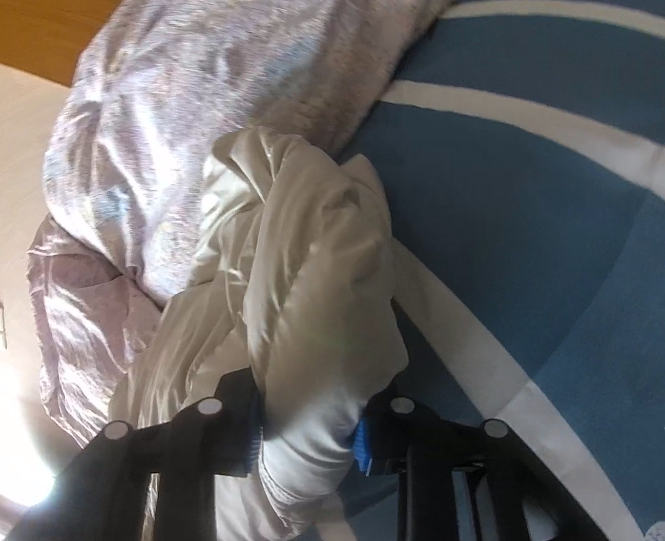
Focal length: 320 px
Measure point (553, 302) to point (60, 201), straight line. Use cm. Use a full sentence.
Point (553, 302) and point (60, 201) are 49.4 centimeters apart.
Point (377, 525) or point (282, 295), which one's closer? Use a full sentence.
Of the two, point (282, 295) and point (377, 525), the one nearest the camera is point (282, 295).
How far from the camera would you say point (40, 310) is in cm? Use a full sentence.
The camera sees point (40, 310) at a depth of 37.8 centimeters.
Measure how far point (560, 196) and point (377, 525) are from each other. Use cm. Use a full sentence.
As the crow flies, point (560, 196) to point (377, 525) is 20.2 centimeters.
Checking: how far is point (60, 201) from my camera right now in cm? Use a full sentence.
Point (60, 201) has a depth from the camera of 28.8 centimeters.
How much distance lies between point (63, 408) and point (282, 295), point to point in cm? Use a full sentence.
The actual distance between point (63, 408) and point (282, 295) is close to 78.8 centimeters.
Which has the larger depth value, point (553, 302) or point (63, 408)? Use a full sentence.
Of point (553, 302) and point (63, 408), the one farther from the camera is point (63, 408).
